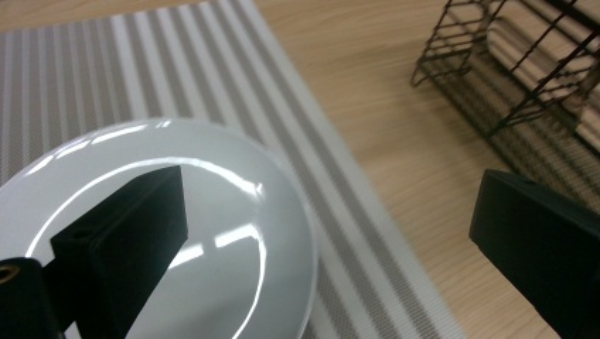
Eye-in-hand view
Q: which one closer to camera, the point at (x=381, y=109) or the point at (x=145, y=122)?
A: the point at (x=145, y=122)
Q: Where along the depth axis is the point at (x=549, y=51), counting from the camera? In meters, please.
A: about 0.35 m
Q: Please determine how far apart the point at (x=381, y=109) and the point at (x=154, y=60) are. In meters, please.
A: about 0.22 m
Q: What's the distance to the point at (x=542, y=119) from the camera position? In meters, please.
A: about 0.29 m
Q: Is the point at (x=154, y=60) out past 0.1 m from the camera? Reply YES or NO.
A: YES
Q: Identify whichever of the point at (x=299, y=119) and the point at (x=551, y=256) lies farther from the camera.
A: the point at (x=299, y=119)
